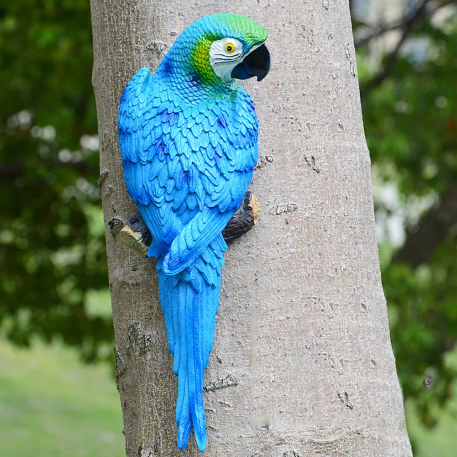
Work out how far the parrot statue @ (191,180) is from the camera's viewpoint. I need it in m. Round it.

Approximately 0.66m.

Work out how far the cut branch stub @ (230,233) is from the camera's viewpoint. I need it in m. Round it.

Approximately 0.67m.

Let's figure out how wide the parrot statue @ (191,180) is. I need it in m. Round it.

roughly 0.09m

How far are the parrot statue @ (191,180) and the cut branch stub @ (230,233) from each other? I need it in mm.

It's about 49mm.

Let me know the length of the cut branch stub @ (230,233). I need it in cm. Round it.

It's about 10cm long.

